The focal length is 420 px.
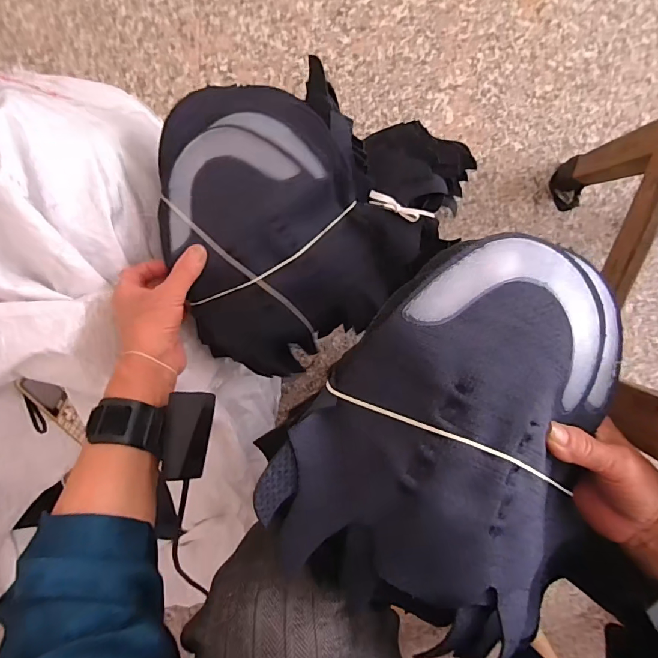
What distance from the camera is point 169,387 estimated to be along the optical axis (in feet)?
1.242

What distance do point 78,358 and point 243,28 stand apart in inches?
19.96

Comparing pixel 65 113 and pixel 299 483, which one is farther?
pixel 65 113

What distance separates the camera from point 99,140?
0.445 meters

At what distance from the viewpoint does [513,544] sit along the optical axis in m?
0.249

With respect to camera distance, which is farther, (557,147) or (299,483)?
(557,147)

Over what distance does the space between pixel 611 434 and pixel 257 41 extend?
658 mm

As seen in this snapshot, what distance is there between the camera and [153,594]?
0.309 meters

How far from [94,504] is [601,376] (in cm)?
36.9

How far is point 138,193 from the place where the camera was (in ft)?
1.539

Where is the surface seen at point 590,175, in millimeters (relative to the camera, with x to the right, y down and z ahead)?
(352, -205, 537)

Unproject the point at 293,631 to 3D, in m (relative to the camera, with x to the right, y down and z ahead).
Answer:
(-0.020, 0.182, 0.248)

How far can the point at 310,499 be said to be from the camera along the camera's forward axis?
0.254 m

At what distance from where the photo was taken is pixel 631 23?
0.588 m

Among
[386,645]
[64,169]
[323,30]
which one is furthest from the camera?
[323,30]

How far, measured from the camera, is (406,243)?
1.788ft

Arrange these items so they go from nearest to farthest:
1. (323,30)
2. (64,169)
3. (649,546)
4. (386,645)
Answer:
(649,546)
(386,645)
(64,169)
(323,30)

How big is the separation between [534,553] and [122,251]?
45.6 centimetres

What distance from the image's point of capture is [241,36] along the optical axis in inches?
23.93

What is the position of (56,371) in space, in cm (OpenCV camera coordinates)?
(-26.5, 4.3, 42.4)

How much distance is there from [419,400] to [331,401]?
5.6cm

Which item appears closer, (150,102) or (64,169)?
(64,169)

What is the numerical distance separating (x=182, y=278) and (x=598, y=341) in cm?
34.8
